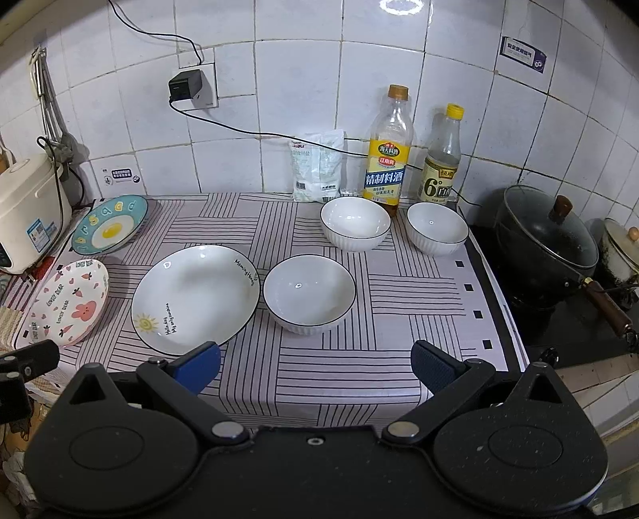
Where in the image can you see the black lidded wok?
[549, 246]

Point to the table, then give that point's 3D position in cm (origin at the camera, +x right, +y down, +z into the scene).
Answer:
[419, 319], at (15.4, 6.7, 42.2)

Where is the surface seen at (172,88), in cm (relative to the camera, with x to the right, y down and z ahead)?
(-23.9, -31.1, 38.6)

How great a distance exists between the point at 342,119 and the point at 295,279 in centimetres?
33.2

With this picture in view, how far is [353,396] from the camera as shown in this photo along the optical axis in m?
0.34

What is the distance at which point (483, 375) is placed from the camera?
7.4cm

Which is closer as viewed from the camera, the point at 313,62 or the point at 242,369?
the point at 242,369

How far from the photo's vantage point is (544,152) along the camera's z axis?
1.707 feet

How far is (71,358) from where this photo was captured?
343 millimetres

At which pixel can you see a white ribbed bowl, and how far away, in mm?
(309, 296), 420 mm

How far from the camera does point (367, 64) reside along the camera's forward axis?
1.417ft

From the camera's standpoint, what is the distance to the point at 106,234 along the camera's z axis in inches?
20.79

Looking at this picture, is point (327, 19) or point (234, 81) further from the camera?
point (234, 81)

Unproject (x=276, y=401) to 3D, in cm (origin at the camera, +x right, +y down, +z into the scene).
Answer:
(-4.5, 15.1, 32.8)

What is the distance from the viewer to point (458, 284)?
478 mm

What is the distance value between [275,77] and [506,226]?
0.52 metres

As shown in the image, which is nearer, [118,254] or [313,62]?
[313,62]

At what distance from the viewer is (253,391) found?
1.097 ft

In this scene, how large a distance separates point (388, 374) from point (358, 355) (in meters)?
0.05

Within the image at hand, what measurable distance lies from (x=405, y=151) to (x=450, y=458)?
0.52 meters

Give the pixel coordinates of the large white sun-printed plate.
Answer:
(195, 297)
